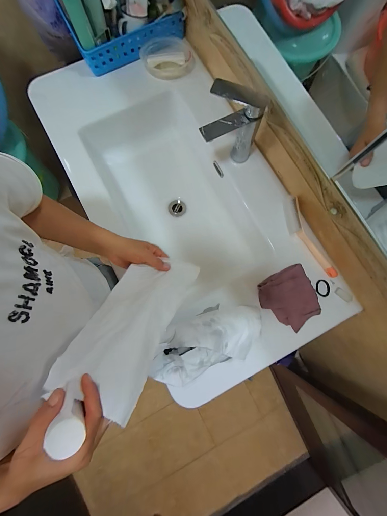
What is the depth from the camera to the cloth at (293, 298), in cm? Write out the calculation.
Edge pixels: (269, 276), (299, 330)
True size across the view ~ 15.4 cm
Size in the image = sqrt((299 - 269)**2 + (330 - 276)**2) = 62 px
Focal length ~ 220 px
Distance from the camera = focal length * true size / size in the image = 220 * 15.4 / 62 = 54.6 cm
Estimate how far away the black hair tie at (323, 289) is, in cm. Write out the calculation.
Edge pixels: (322, 279), (323, 297)
True size across the view ~ 4.6 cm
Size in the image = sqrt((323 - 322)**2 + (297 - 279)**2) = 18 px
Distance from the camera = focal length * true size / size in the image = 220 * 4.6 / 18 = 56.2 cm
